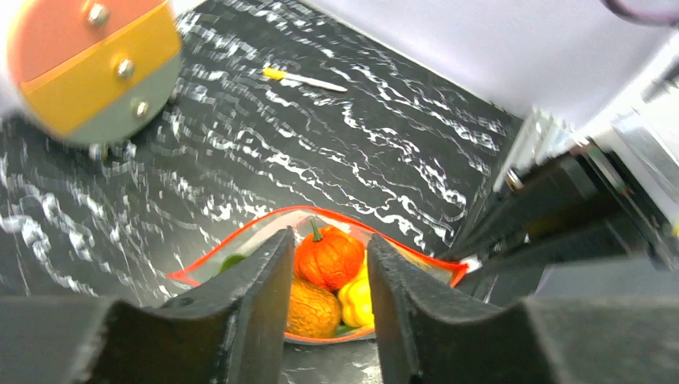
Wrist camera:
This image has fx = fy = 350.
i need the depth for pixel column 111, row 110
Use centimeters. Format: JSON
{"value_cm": 47.6}
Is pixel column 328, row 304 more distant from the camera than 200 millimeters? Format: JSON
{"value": true}
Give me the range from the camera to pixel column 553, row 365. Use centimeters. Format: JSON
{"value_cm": 2.9}
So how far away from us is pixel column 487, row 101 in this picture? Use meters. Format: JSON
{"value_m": 0.738}
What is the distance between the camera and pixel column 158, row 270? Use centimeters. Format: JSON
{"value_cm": 46.4}
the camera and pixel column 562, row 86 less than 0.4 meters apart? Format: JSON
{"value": false}
